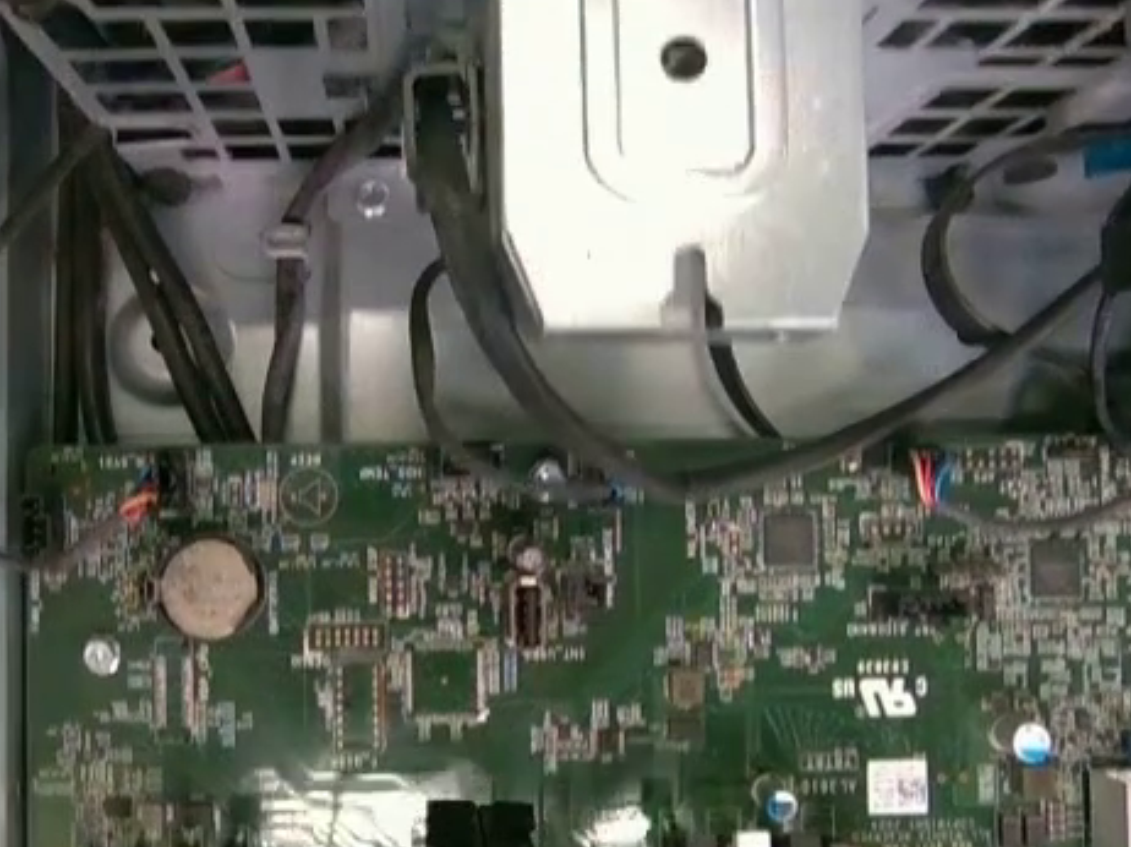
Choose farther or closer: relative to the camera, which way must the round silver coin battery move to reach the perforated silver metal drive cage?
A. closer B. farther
A

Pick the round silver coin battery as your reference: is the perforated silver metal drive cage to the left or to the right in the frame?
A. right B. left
A

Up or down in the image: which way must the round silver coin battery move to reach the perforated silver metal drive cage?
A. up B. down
A

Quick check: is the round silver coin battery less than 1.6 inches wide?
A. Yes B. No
A

